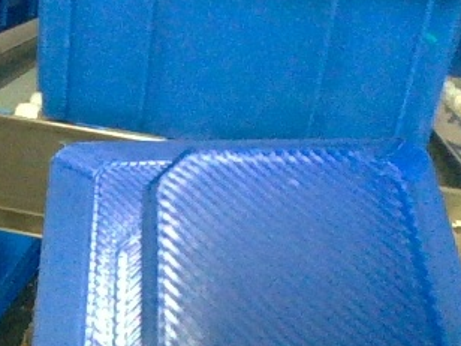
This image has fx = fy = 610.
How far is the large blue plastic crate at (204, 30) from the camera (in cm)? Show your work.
Real size ≈ 31.1 cm
Edge pixels: (40, 17), (452, 51)
Size in pixels = √((452 - 40)² + (51 - 17)²) = 413 px
Depth = focal length × real size / size in pixels = 610 × 31.1 / 413 = 45.9 cm
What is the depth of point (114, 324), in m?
0.063
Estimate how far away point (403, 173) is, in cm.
6.7
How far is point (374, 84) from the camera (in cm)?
45.6
